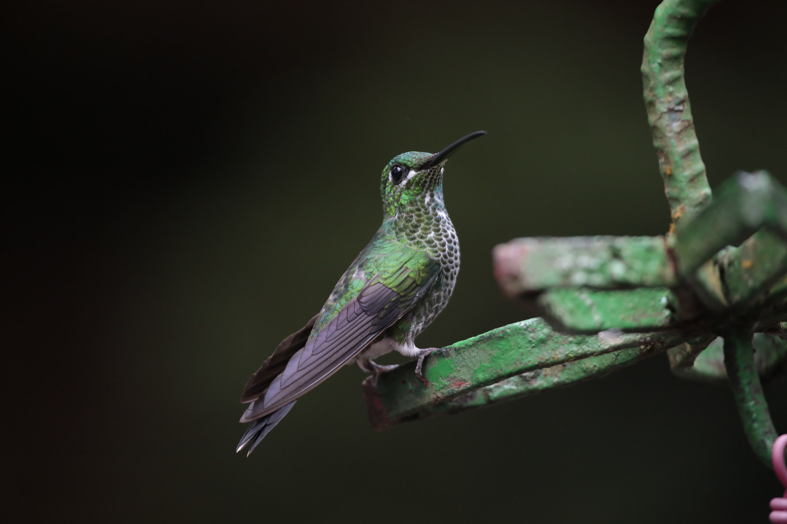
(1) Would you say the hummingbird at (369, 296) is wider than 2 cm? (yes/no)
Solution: Yes
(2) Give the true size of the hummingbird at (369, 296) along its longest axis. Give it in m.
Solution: It's about 0.127 m long.
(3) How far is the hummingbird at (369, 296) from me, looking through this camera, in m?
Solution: Approximately 0.333 m.
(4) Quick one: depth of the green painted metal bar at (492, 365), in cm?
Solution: I'd estimate 28.7 cm.
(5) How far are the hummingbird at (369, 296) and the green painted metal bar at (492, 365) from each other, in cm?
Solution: 6.0 cm or so.
